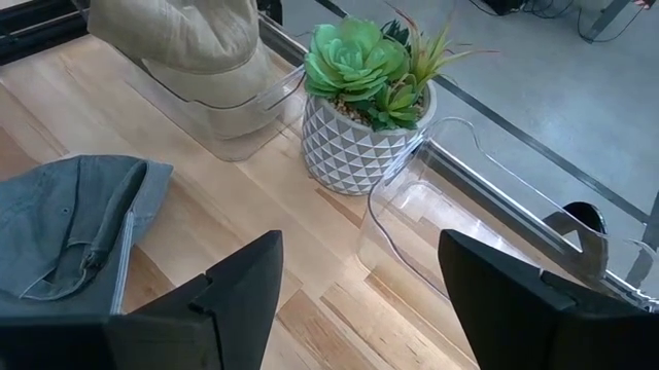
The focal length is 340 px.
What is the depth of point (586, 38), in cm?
232.3
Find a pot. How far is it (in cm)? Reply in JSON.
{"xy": [351, 153], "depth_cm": 33.5}
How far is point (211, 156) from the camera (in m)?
0.41
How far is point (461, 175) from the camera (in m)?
0.43
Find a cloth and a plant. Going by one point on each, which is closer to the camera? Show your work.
Cloth: at (80, 205), depth ≈ 33.8 cm
Plant: at (355, 60), depth ≈ 30.4 cm
Compare the depths: 30.4 < 33.8
Closer to the camera: plant
